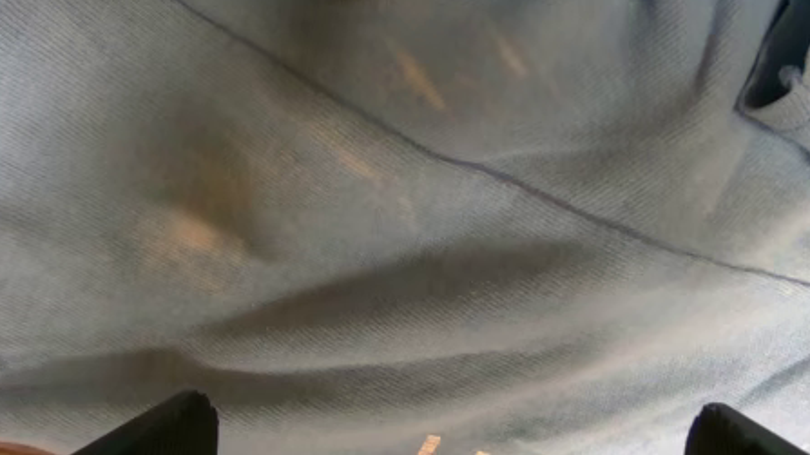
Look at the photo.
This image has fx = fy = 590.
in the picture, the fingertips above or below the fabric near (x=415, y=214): Below.
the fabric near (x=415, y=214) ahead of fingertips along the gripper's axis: 3.5 centimetres.
